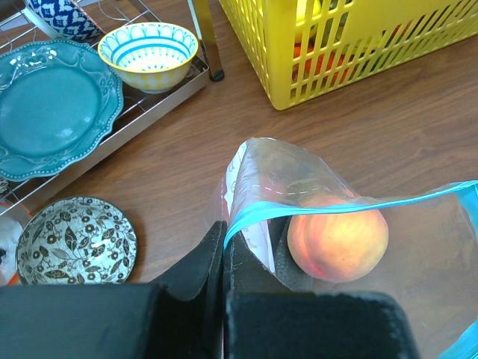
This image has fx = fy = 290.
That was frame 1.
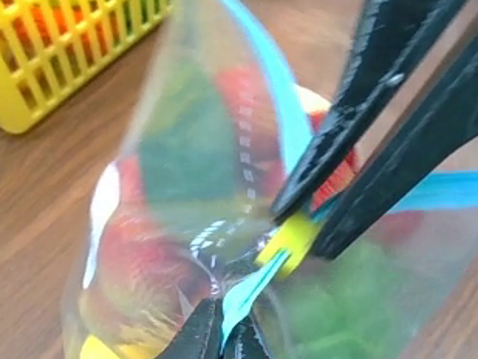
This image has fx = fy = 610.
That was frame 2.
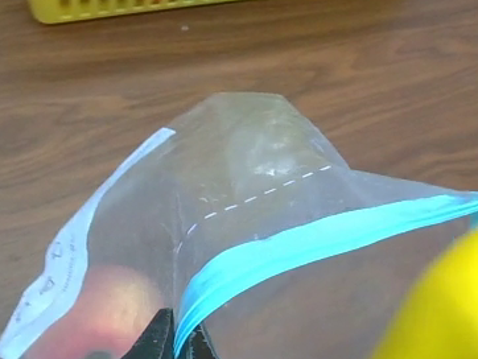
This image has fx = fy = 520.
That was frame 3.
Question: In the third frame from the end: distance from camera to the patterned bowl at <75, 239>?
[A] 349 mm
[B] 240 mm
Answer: A

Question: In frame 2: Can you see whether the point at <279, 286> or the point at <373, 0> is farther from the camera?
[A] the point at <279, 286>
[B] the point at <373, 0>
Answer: A

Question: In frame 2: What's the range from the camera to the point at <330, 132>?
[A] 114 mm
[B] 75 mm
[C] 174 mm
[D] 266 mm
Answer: A

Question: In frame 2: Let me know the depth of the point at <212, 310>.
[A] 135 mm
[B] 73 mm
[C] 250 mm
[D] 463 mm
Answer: A

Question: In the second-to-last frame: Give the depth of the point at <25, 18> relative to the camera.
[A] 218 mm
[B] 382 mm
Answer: B

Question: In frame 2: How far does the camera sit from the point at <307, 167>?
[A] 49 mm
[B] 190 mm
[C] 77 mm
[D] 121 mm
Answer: D

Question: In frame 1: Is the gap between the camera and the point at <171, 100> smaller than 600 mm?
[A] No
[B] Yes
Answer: B

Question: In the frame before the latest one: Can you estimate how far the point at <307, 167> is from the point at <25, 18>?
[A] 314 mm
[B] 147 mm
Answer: A

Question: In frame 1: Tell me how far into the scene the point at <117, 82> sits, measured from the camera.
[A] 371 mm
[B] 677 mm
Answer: A

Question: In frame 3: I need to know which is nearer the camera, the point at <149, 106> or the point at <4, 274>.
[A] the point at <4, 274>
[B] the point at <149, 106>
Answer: A

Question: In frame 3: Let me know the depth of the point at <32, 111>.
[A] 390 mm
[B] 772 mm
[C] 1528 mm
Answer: A

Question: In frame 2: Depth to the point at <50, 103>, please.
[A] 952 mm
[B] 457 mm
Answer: B

